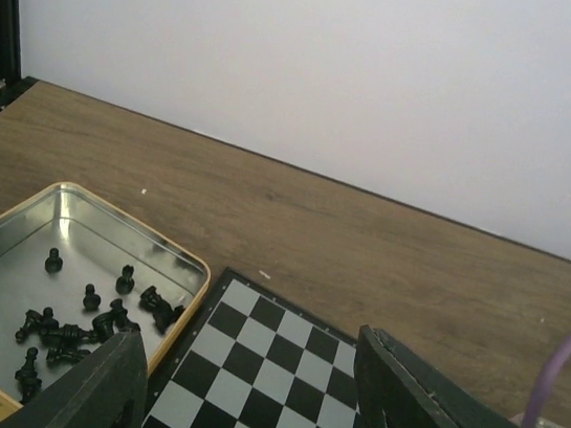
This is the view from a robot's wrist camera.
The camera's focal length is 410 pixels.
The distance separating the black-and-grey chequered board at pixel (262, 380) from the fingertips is 0.295 metres.
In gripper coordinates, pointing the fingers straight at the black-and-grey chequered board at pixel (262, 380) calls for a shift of 0.011 metres to the right and 0.222 metres down.
